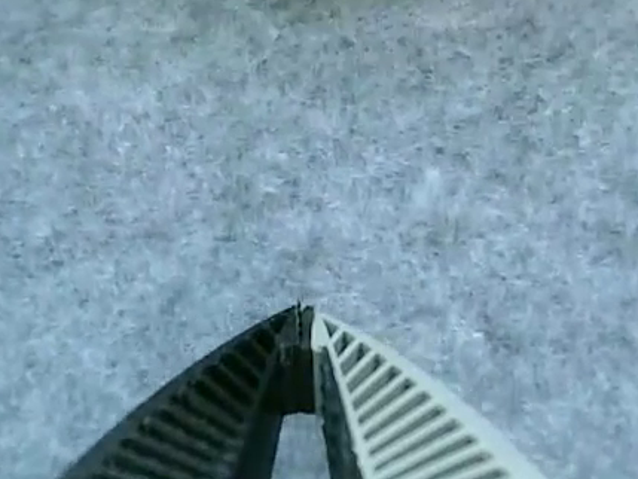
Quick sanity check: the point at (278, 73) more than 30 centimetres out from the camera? no
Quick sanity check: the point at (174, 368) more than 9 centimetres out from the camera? yes
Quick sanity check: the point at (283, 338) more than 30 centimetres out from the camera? no
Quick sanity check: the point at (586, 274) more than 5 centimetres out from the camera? yes
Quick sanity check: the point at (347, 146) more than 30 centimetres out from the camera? no
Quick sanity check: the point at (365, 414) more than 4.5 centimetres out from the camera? yes
